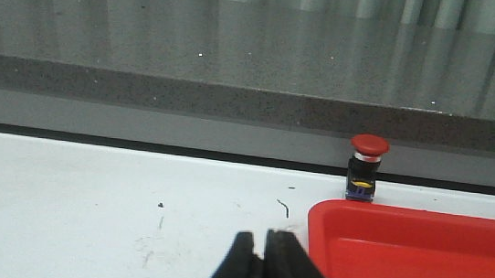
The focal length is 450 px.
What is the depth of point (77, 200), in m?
0.439
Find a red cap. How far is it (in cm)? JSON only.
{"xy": [367, 144], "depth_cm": 45.5}
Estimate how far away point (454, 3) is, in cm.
107.2
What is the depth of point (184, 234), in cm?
40.9
